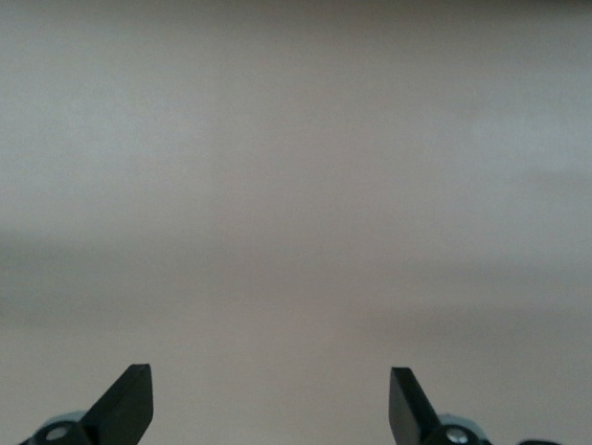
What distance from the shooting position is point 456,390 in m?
0.589

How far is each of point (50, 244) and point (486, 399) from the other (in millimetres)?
676

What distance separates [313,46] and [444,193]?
26.7 centimetres

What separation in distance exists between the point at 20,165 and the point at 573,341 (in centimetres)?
83.1

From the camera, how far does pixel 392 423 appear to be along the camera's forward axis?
0.458 feet

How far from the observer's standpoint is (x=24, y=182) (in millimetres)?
570

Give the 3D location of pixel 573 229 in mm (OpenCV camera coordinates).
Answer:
(392, 10, 560)

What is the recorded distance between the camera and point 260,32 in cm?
54.2

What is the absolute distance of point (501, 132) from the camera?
54.8cm

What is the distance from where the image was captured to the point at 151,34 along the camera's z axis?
1.788 feet

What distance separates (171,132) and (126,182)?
0.312 ft

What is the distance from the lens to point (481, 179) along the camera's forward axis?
556 millimetres

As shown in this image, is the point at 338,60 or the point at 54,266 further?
the point at 54,266

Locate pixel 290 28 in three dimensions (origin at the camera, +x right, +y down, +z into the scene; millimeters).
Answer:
(-7, -257, 540)

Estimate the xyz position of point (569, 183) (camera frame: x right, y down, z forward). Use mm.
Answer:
(380, -54, 553)

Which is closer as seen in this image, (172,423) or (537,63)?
(537,63)

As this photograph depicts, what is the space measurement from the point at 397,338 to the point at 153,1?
1.882 feet

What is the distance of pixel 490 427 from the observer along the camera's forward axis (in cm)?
59.4

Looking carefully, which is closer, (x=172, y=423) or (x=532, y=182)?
(x=532, y=182)

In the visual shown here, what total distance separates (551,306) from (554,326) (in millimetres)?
31

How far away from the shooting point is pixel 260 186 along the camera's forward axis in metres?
0.564
